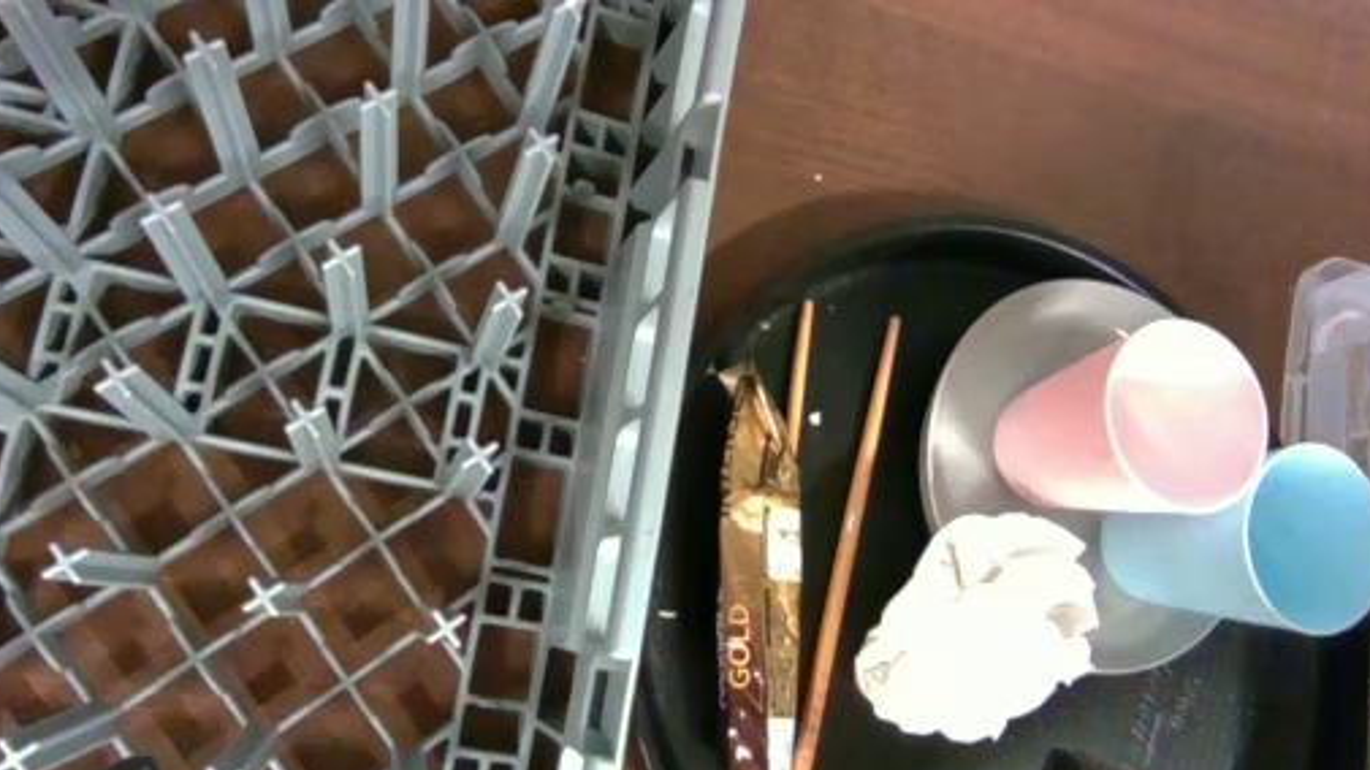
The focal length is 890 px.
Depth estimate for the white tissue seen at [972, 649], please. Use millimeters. 351
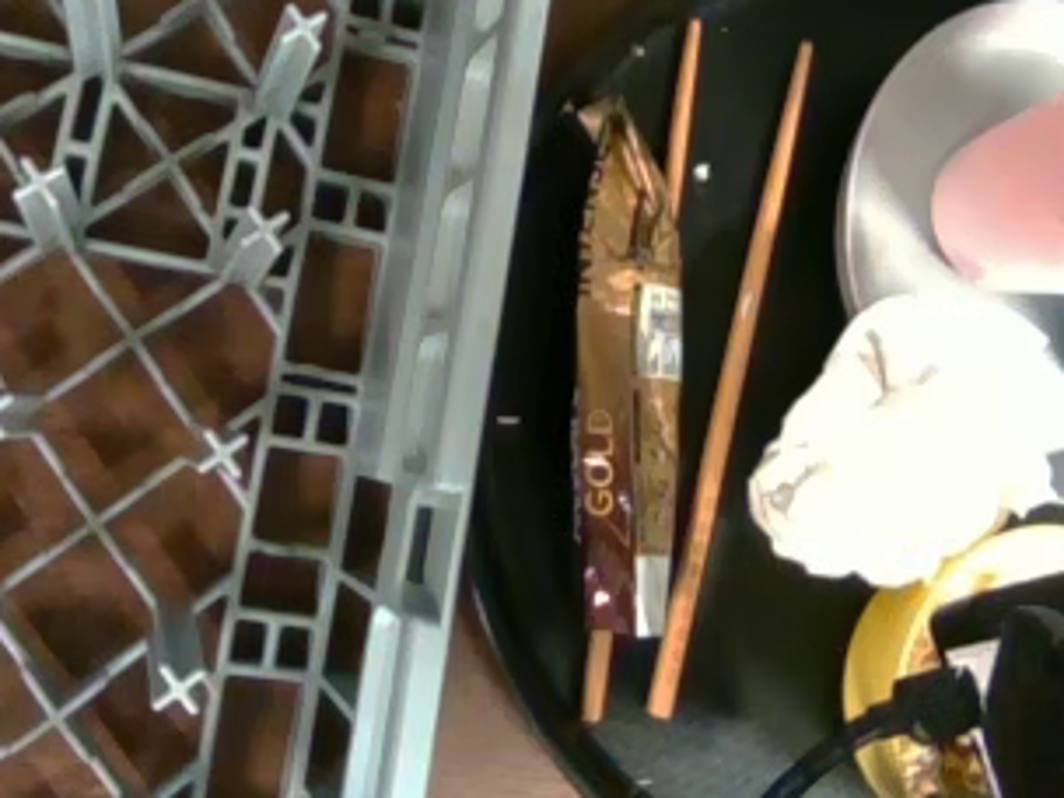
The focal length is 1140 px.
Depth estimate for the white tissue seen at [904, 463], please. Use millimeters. 353
